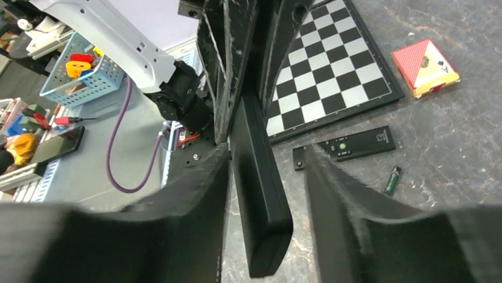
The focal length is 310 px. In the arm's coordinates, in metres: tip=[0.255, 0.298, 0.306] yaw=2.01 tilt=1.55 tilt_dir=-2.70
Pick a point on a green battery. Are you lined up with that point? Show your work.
Green battery: pixel (394, 178)
Spot straight below the gripper: (267, 148)
Error right in the picture ~ 0.063 m
Error up in the picture ~ 0.102 m, after correcting for the viewing angle (in raw pixels, the point is below the landing spot)
Picture right, in the arm's axes = (cos(yaw), sin(yaw)) = (cos(2.01), sin(2.01)) = (-0.425, 0.905)
Picture up, in the arm's axes = (-sin(yaw), cos(yaw)) = (-0.905, -0.425)
Move = error right * picture right + error up * picture up = 0.063 * (-0.425, 0.905) + 0.102 * (-0.905, -0.425) = (-0.119, 0.014) m
New position = tip + move = (0.255, 0.298) + (-0.119, 0.014) = (0.136, 0.312) m
Distance to move = sqrt((-0.119)**2 + 0.014**2) = 0.120 m
Lined up (within 0.02 m)? 0.120 >= 0.02, so no
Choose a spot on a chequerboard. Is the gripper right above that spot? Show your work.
Chequerboard: pixel (335, 81)
Spot straight below the gripper: (267, 148)
Error right in the picture ~ 0.012 m
Error up in the picture ~ 0.288 m
Picture right, in the arm's axes = (cos(yaw), sin(yaw)) = (cos(2.01), sin(2.01)) = (-0.425, 0.905)
Picture up, in the arm's axes = (-sin(yaw), cos(yaw)) = (-0.905, -0.425)
Move = error right * picture right + error up * picture up = 0.012 * (-0.425, 0.905) + 0.288 * (-0.905, -0.425) = (-0.266, -0.112) m
New position = tip + move = (0.255, 0.298) + (-0.266, -0.112) = (-0.011, 0.186) m
Distance to move = sqrt((-0.266)**2 + (-0.112)**2) = 0.289 m
Lined up (within 0.02 m)? 0.289 >= 0.02, so no
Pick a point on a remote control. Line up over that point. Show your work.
Remote control: pixel (371, 141)
Spot straight below the gripper: (267, 148)
Error right in the picture ~ 0.045 m
Error up in the picture ~ 0.162 m
Picture right, in the arm's axes = (cos(yaw), sin(yaw)) = (cos(2.01), sin(2.01)) = (-0.425, 0.905)
Picture up, in the arm's axes = (-sin(yaw), cos(yaw)) = (-0.905, -0.425)
Move = error right * picture right + error up * picture up = 0.045 * (-0.425, 0.905) + 0.162 * (-0.905, -0.425) = (-0.166, -0.028) m
New position = tip + move = (0.255, 0.298) + (-0.166, -0.028) = (0.089, 0.270) m
Distance to move = sqrt((-0.166)**2 + (-0.028)**2) = 0.168 m
Already lined up (within 0.02 m)? 0.168 >= 0.02, so no
